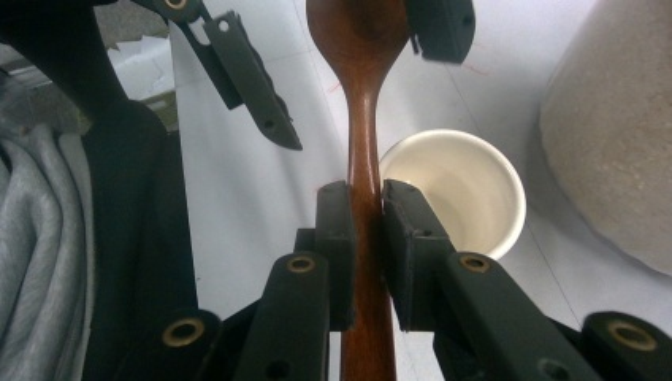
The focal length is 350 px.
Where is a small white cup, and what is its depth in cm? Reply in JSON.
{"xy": [444, 161], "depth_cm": 17.3}
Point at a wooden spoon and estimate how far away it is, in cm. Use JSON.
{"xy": [357, 27], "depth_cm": 11.3}
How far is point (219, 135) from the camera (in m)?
0.245
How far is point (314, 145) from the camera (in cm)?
23.7
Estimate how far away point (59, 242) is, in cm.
26.6
